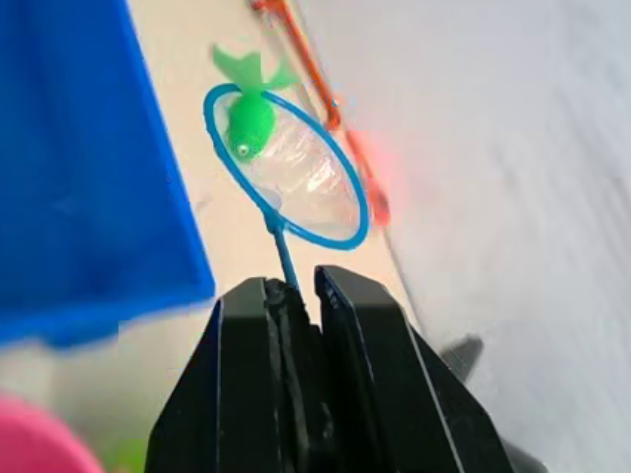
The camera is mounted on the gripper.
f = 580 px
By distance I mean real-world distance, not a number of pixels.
Could you work out the distance between point (573,301) and point (522,141)? Round it.

15 centimeters

I need to know which is nearer the camera, point (129,80) or point (563,91).

point (129,80)

Let me know the depth of point (619,407). Round it.

53 centimeters

How much distance separates the camera from point (573,301)? Round it.

54 centimeters

Distance from point (563,91) to point (619,407)? Round it.

28 centimeters

Out of point (54,239) and point (522,141), which one is the farther away?

point (522,141)

